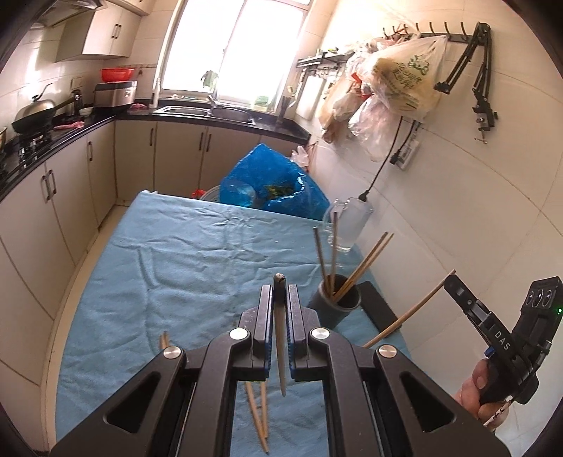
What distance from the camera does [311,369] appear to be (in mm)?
67

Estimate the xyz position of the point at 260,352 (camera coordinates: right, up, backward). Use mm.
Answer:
(-7, -45, -75)

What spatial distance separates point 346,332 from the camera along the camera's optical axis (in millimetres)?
413

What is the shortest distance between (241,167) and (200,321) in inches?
24.27

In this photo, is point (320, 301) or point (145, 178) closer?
point (320, 301)

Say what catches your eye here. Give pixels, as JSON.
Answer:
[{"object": "dark cylindrical holder", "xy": [337, 301]}]

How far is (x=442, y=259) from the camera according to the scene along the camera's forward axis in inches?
18.55

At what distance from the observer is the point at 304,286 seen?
19.15 inches

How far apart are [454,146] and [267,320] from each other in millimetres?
679

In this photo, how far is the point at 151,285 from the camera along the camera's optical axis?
13.94 inches

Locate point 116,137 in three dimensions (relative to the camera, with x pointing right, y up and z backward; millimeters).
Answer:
(-1182, 709, -1113)

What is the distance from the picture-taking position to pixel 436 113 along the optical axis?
47.1cm

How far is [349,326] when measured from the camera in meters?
0.431

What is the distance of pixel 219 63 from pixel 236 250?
1.893 metres

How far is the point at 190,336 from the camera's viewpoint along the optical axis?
12.24 inches

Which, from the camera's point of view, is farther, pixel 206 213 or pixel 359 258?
pixel 359 258

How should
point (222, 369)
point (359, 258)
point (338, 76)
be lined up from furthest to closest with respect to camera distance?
point (338, 76)
point (359, 258)
point (222, 369)

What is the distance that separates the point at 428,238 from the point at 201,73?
2.099 m
